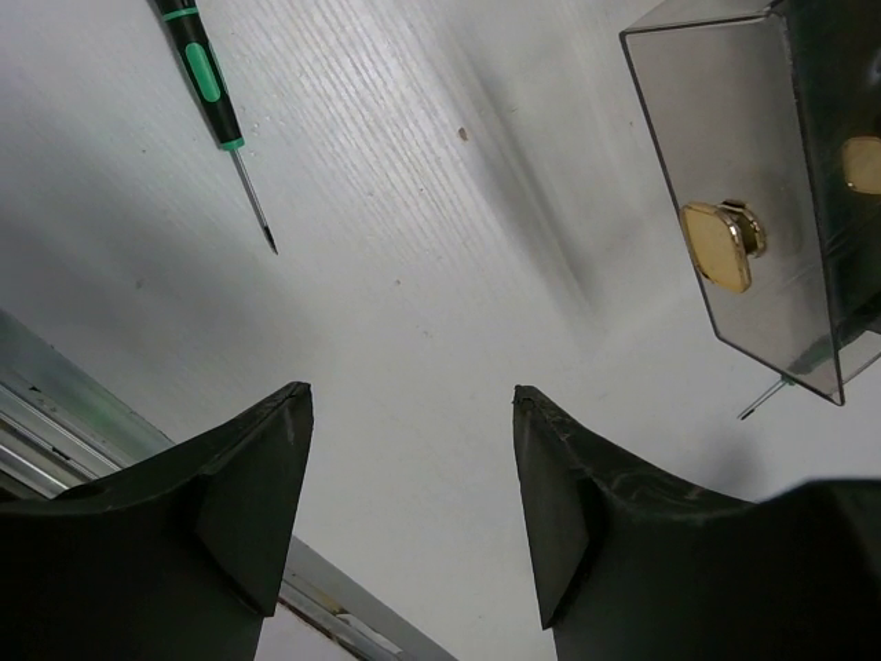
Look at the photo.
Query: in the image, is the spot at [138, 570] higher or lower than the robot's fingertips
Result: Lower.
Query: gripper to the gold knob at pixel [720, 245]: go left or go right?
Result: Right.
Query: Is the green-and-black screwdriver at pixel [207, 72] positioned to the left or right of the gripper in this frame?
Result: Left.
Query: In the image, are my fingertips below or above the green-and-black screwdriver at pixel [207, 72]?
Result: Below.
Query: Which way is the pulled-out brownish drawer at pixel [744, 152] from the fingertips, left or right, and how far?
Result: 10.7 centimeters to the right.
